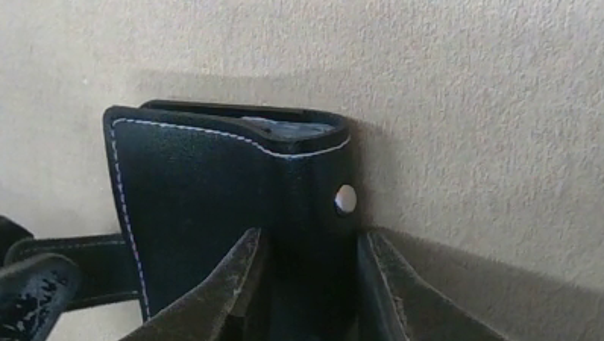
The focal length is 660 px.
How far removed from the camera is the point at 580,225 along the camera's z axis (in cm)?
11.8

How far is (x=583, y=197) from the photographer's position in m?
0.116

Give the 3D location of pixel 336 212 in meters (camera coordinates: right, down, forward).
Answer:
(0.007, 0.009, 0.137)

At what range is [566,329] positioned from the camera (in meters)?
0.128

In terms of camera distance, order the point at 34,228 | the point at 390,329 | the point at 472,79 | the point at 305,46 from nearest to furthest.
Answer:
1. the point at 390,329
2. the point at 472,79
3. the point at 305,46
4. the point at 34,228

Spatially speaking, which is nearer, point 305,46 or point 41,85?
point 305,46

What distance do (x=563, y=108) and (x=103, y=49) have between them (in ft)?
0.415

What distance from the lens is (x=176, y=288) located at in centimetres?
17.5

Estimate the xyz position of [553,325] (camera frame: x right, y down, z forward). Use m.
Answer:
(0.050, 0.031, 0.129)

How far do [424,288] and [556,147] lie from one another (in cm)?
3.7

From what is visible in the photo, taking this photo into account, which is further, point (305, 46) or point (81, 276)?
point (81, 276)

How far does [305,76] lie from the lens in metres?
0.145

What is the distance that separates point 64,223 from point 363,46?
0.482 ft

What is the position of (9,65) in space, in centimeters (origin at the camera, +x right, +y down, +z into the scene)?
(-9.6, -3.5, 22.0)

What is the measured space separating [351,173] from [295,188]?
1.4 centimetres

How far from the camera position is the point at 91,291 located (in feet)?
0.620

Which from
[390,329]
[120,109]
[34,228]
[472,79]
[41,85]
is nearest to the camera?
[390,329]

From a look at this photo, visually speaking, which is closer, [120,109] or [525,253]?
[525,253]

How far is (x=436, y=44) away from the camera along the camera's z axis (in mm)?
123

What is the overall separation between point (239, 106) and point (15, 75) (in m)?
0.101

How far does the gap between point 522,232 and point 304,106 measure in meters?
0.055

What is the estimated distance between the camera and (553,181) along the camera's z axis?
11.9cm

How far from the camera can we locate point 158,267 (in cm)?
17.7
